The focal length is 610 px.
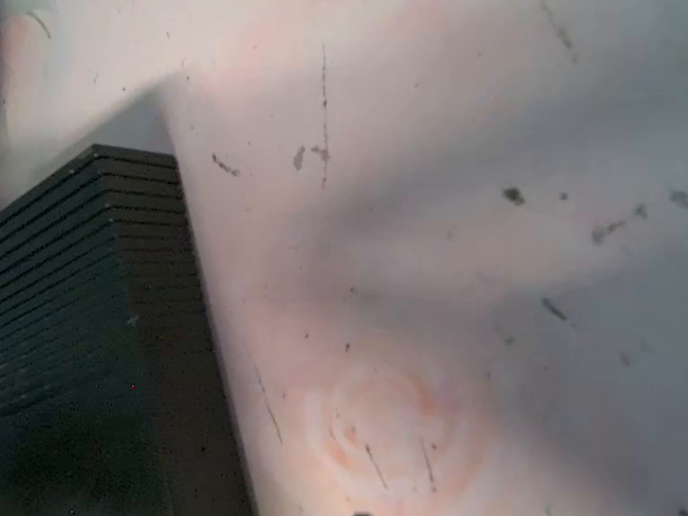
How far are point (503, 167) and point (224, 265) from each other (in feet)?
0.226

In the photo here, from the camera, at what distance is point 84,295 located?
5.41 inches

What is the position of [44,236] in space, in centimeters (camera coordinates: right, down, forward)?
(-7.6, -0.5, 14.3)

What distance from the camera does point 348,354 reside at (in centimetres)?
13.6

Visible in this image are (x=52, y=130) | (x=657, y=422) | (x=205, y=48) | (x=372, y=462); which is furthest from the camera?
(x=52, y=130)

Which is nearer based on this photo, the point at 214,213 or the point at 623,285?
the point at 623,285

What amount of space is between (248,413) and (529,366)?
6.4cm

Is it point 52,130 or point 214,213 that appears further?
point 52,130

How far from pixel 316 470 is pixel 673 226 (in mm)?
82

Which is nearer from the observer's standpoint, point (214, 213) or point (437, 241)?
point (437, 241)

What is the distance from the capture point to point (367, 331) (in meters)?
0.134

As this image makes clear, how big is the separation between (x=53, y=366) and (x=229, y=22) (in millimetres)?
93

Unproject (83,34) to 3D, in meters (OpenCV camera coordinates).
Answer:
(-0.083, -0.066, 0.177)

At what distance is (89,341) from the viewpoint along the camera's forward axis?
136mm

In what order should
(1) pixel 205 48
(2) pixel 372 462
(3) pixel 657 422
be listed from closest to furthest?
(3) pixel 657 422
(2) pixel 372 462
(1) pixel 205 48

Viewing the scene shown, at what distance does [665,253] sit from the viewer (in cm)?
11.0

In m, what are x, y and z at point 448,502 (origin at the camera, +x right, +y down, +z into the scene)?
(0.018, 0.043, 0.126)

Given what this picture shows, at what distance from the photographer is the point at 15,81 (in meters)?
0.194

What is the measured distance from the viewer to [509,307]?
121mm

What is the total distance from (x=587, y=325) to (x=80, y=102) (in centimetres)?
14.9

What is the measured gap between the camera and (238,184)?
0.491 feet

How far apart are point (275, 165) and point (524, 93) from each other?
5.6cm

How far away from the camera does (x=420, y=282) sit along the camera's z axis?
0.422 ft
